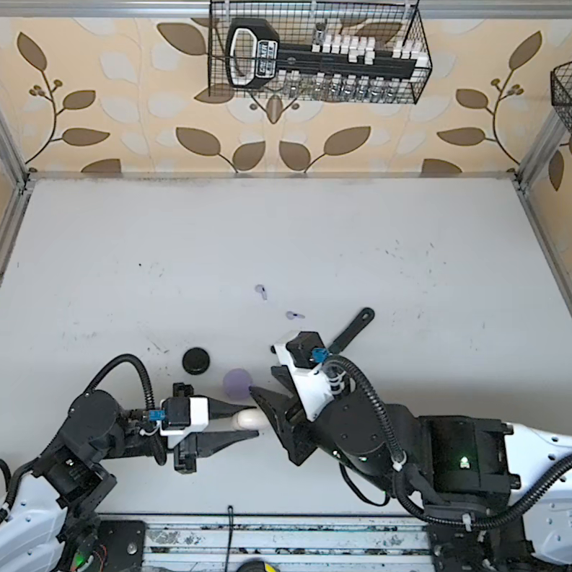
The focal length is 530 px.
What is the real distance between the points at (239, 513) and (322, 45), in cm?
72.3
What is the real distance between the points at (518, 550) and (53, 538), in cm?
54.2
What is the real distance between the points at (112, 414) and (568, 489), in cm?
44.4
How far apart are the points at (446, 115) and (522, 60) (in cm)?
17.1
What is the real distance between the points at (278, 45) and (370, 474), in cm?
62.9
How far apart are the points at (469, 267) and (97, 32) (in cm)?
85.4
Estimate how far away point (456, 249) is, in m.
1.105
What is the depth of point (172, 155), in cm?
121.5
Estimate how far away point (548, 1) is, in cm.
92.4
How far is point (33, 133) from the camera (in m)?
1.179
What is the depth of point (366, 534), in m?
0.770
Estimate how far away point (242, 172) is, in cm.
126.4
